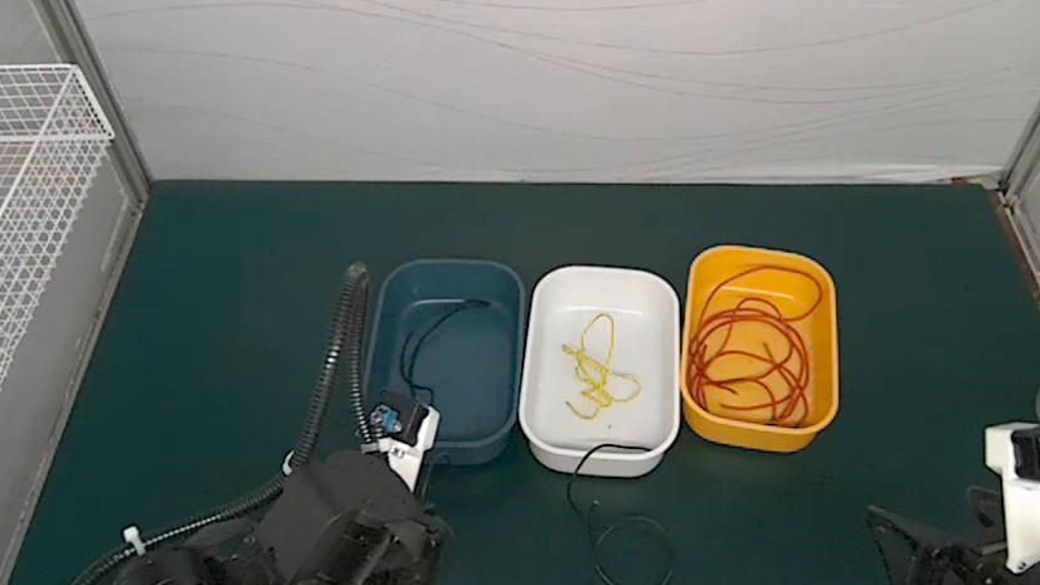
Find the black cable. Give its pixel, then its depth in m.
(471, 300), 1.100 m
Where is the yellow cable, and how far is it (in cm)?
(593, 357), 101.9 cm
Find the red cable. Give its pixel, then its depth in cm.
(748, 350), 106.8 cm
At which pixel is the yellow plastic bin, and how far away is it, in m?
(761, 323), 1.098 m
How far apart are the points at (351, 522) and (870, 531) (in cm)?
38.9
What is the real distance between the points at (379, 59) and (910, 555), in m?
0.802
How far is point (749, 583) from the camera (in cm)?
89.9
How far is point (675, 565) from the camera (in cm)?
89.3
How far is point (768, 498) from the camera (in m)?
0.960
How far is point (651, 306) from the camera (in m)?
1.072
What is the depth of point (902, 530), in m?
0.630
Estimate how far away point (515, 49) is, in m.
1.111
